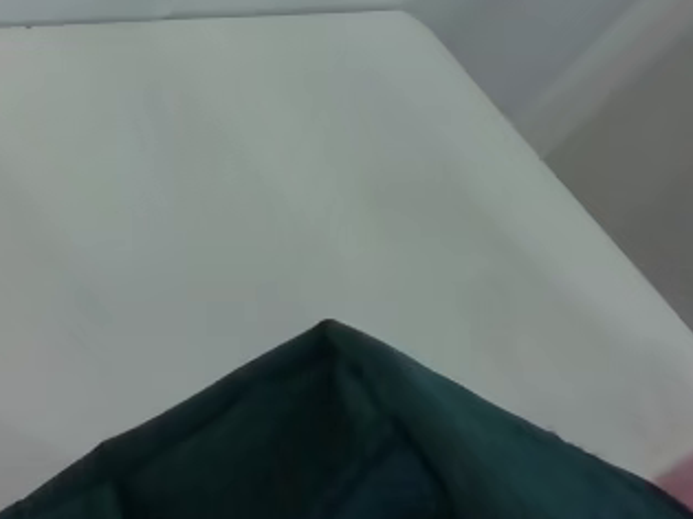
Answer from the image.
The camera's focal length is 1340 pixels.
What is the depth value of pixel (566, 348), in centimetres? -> 71.9 cm.
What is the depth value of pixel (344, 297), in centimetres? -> 60.4 cm.
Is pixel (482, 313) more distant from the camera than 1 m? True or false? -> False.
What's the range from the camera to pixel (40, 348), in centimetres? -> 45.4 cm.
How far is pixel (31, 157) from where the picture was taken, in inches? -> 20.2 in.
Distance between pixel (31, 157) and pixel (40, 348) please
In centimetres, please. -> 9.4 cm.
